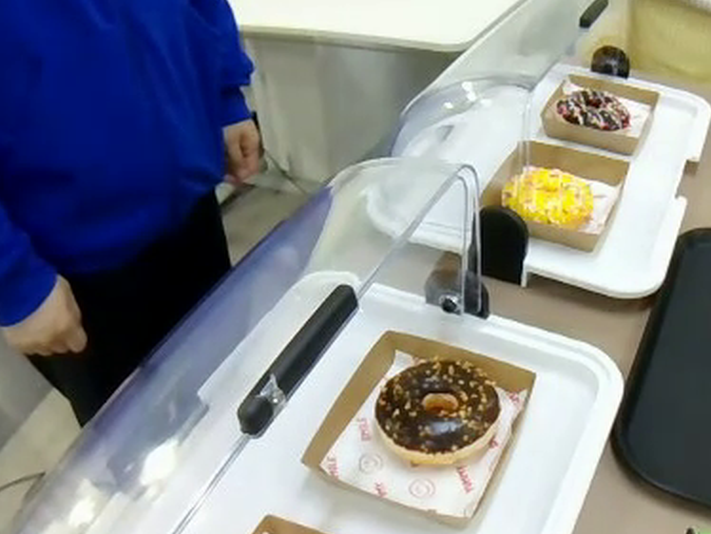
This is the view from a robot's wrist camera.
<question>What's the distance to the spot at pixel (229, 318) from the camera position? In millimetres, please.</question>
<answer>364</answer>
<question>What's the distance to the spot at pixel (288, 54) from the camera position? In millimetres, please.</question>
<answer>1409</answer>
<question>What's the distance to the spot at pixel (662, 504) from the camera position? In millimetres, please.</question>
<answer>442</answer>
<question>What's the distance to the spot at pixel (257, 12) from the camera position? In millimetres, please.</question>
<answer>1301</answer>
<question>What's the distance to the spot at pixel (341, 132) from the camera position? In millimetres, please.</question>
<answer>1477</answer>
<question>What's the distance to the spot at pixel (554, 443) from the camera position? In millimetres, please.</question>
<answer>489</answer>
